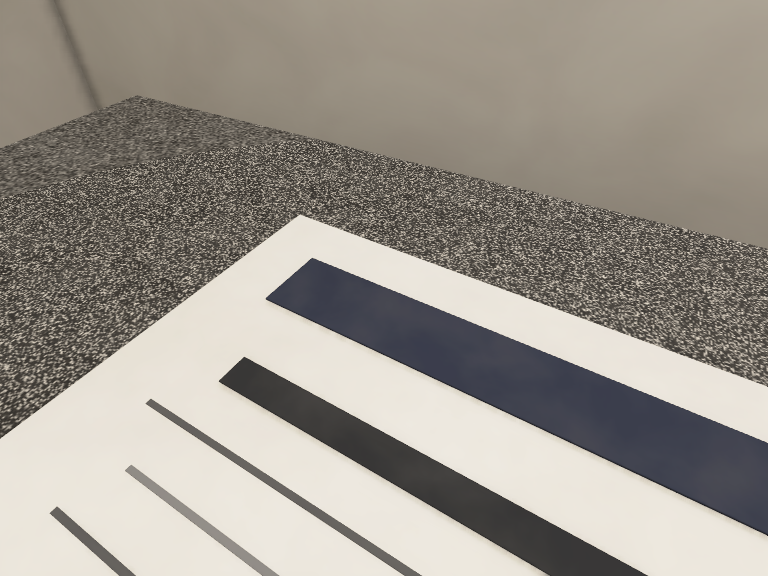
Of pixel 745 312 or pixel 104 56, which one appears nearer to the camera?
pixel 745 312

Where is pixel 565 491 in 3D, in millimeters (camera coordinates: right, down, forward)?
(74, 83, 188)

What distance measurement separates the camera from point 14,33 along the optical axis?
3.579 feet

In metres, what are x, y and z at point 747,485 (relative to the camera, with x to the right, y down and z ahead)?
(0.149, 0.081, 0.189)

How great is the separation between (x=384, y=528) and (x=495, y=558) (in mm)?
42

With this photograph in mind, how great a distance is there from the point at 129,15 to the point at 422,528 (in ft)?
4.229

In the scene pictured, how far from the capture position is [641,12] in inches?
25.20

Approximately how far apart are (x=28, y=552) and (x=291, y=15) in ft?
3.093

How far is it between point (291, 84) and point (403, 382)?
35.77 inches

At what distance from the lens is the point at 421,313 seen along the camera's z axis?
26.0cm

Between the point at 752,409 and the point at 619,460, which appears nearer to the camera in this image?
the point at 619,460

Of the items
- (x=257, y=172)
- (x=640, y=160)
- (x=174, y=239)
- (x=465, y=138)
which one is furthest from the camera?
(x=465, y=138)

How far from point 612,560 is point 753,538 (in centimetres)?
5.8

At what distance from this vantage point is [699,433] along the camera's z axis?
0.207m

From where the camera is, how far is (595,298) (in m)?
0.347

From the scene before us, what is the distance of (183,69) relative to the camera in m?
1.084

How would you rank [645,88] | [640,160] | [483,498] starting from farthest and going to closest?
1. [640,160]
2. [645,88]
3. [483,498]

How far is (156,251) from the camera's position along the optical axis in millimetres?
382

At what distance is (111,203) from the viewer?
0.436m

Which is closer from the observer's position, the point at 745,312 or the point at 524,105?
the point at 745,312

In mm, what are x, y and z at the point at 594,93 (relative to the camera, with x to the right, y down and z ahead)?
(332, -307, 726)

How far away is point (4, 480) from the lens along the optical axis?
188 millimetres

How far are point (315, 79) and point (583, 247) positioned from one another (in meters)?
0.739
